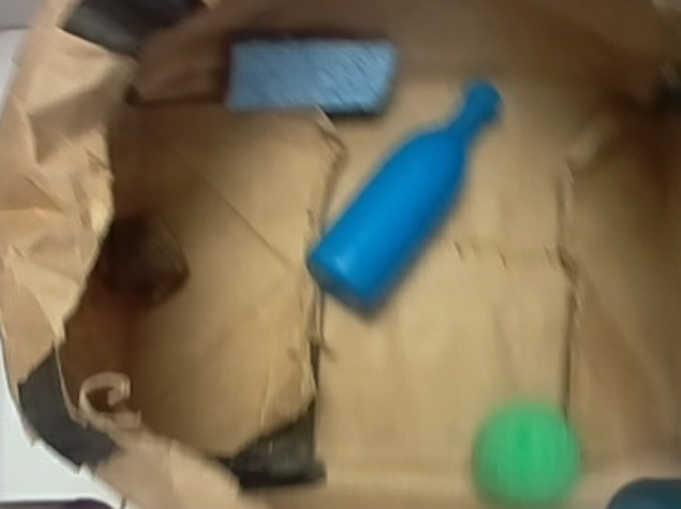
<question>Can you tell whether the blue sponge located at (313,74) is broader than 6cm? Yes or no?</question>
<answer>no</answer>
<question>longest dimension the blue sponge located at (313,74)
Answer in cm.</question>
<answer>7.0cm</answer>
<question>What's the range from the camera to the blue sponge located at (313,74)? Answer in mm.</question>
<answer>259mm</answer>
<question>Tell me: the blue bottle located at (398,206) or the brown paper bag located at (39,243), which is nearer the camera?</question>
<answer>the brown paper bag</answer>
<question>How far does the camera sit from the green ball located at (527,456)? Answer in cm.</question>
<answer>22.2cm</answer>
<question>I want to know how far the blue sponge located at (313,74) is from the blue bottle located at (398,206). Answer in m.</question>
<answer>0.071m</answer>
